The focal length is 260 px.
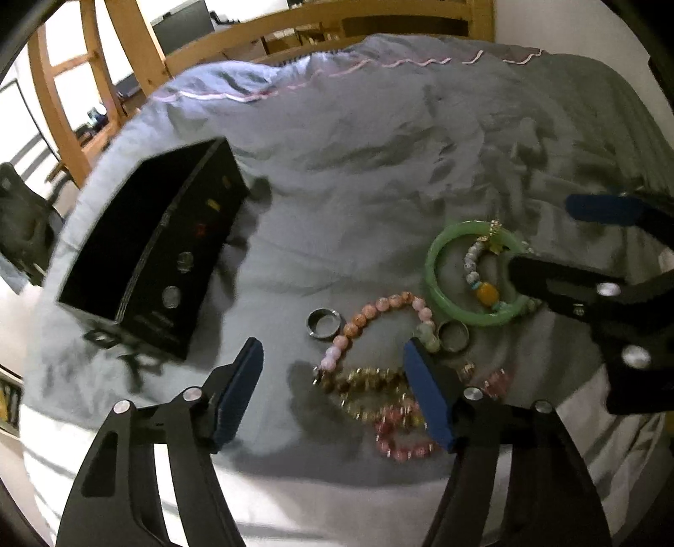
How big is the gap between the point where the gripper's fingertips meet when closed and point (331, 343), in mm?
12

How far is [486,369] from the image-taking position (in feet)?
0.388

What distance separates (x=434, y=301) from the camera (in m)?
0.145

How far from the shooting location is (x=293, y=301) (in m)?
0.160

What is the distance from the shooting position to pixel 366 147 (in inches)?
8.57

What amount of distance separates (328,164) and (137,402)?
0.785 feet

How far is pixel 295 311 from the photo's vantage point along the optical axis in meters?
0.156

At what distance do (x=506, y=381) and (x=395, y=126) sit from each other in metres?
0.239

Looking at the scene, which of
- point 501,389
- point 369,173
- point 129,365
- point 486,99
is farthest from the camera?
point 486,99

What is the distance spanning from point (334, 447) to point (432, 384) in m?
0.065

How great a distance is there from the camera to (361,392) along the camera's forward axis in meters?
0.125

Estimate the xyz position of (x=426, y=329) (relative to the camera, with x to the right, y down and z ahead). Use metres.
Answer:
(0.050, 0.027, 0.135)

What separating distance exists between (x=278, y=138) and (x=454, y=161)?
0.604 feet

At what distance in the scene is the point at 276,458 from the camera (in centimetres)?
10.9

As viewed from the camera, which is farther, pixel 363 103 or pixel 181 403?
pixel 363 103

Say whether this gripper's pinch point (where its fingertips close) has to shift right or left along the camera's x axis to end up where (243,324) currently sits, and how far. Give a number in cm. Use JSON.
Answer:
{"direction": "left", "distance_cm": 5.8}

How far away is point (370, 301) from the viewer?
5.95 inches

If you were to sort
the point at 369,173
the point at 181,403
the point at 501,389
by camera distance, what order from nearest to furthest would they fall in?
the point at 181,403, the point at 501,389, the point at 369,173

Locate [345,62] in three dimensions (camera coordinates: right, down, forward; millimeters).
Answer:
(19, -400, 354)

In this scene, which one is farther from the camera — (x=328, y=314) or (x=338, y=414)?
(x=328, y=314)

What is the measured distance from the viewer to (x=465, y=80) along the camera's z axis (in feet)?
0.896

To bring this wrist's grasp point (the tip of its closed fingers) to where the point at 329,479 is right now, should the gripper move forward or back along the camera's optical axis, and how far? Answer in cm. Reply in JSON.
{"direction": "back", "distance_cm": 3.0}

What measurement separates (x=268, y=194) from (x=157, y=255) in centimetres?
11.8

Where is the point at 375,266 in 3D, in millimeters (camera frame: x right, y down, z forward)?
(26, -8, 161)

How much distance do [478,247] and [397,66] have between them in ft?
1.239

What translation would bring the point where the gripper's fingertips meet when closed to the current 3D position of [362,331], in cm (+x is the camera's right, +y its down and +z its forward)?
(1.6, -0.6, 1.4)
